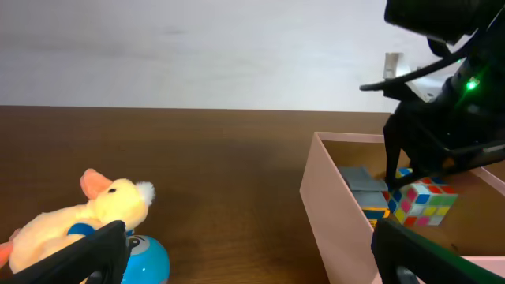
Input: To drag the yellow plush duck at (120, 201) across to the blue ball at (147, 267), does it go up or down in the image?
Output: down
Input: is the yellow plush duck at (120, 201) left of my fingertips?
Output: Yes
Input: Is the blue ball at (147, 267) right or left of the gripper's fingertips from this viewpoint?
Output: left
